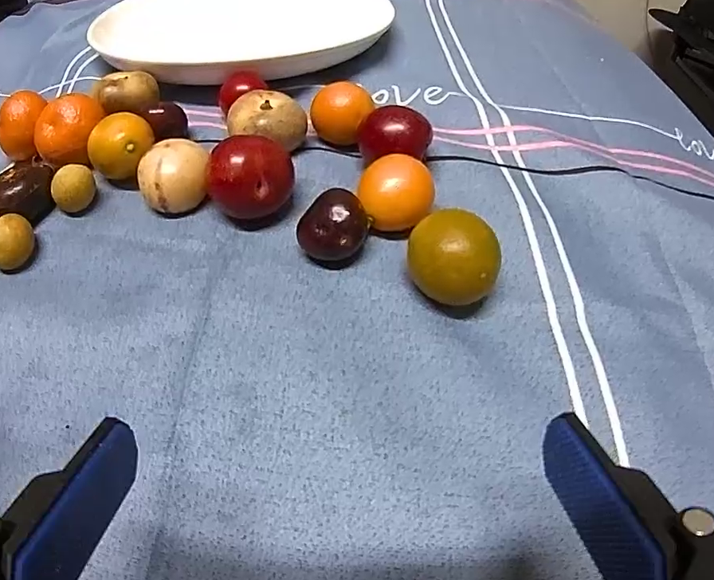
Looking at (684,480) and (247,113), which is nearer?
(684,480)

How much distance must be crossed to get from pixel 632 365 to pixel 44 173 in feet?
0.986

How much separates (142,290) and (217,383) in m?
0.059

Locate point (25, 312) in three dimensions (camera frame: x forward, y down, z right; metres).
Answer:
(0.180, 0.011, -0.146)

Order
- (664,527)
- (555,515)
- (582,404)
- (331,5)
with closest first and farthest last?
(664,527) < (555,515) < (582,404) < (331,5)

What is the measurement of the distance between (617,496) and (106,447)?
10.0cm

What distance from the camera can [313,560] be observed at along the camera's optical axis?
0.133m

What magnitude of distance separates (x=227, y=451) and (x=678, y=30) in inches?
49.99

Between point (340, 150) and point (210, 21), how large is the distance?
0.239 meters

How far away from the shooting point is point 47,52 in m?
0.342

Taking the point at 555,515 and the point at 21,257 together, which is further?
the point at 21,257

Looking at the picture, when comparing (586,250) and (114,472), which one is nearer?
(114,472)

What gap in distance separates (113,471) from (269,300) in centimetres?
11.1

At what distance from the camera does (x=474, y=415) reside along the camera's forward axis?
169 millimetres

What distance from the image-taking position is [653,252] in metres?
0.227

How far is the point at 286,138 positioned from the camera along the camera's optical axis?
0.248 m

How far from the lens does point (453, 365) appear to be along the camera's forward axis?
0.599 feet

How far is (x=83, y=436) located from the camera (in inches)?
5.86

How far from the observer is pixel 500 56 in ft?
1.185

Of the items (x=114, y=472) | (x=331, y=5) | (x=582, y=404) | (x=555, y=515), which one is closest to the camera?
(x=114, y=472)

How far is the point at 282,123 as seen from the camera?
0.803ft

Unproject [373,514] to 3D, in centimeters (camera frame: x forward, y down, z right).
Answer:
(14.4, 7.1, 0.6)

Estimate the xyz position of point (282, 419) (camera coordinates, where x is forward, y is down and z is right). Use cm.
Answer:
(16.2, 4.4, -2.5)
